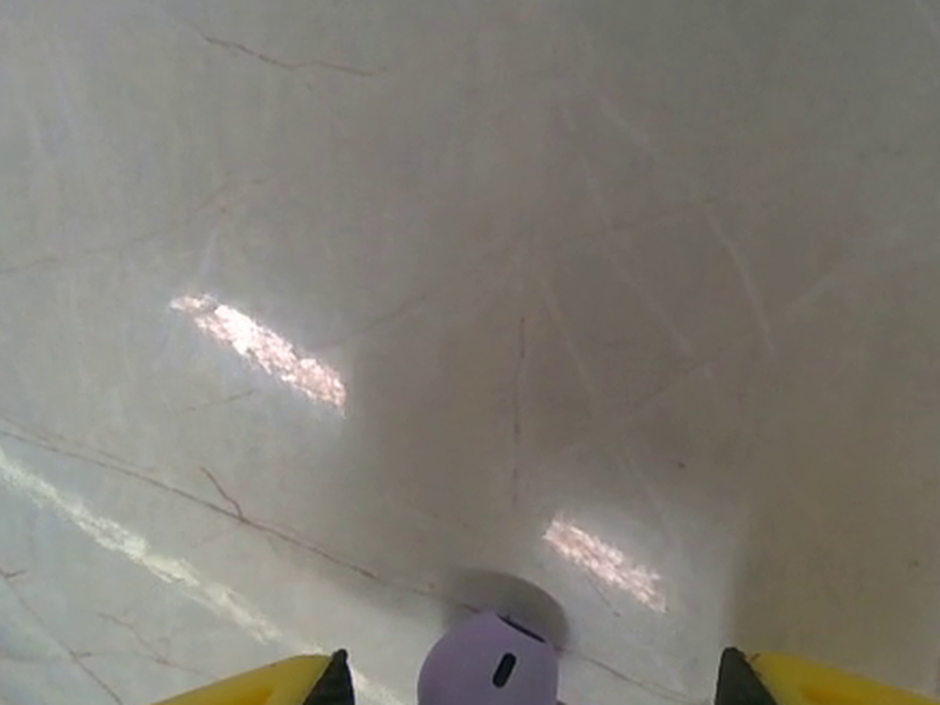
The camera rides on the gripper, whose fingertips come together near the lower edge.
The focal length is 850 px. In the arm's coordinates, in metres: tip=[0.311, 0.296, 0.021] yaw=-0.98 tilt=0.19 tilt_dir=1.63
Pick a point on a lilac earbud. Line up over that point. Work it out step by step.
Lilac earbud: at (489, 678)
Going straight down, the gripper lands at: (534, 690)
Error right in the image: about -0.005 m
Error up in the image: about 0.002 m
Image right, in the arm's axes = (cos(yaw), sin(yaw)) = (cos(-0.98), sin(-0.98)) = (0.557, -0.830)
Image up, in the arm's axes = (-sin(yaw), cos(yaw)) = (0.830, 0.557)
Move = error right * image right + error up * image up = -0.005 * (0.557, -0.830) + 0.002 * (0.830, 0.557) = (-0.001, 0.005) m
Goal = tip + move = (0.311, 0.296) + (-0.001, 0.005) = (0.310, 0.301) m
Distance to move = sqrt((-0.001)^2 + 0.005^2) = 0.005 m
Lined up to begin with (within 0.02 m)? 0.005 < 0.02, so yes
